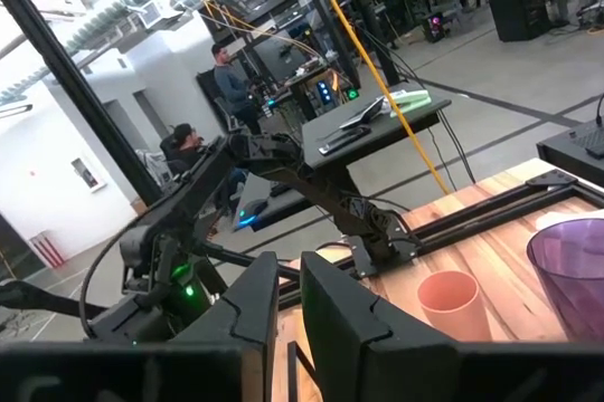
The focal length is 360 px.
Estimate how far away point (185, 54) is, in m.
5.22
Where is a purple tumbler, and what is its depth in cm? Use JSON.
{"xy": [573, 249], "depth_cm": 38.6}
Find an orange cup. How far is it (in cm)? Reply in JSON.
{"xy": [449, 290], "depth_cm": 50.4}
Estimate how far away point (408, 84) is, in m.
1.22
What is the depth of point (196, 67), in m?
5.29
